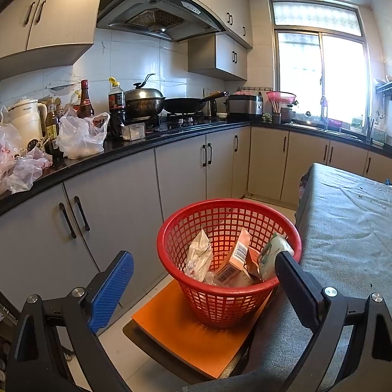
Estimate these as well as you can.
From this vantage point, how far off is the spot at pixel (297, 339)?
Answer:
About 109 mm
From this vantage point, how far off is the basket at pixel (229, 289)?
Answer:
About 172 mm
From this vantage point, how far off is the spot at pixel (291, 207)?
Answer:
About 1604 mm
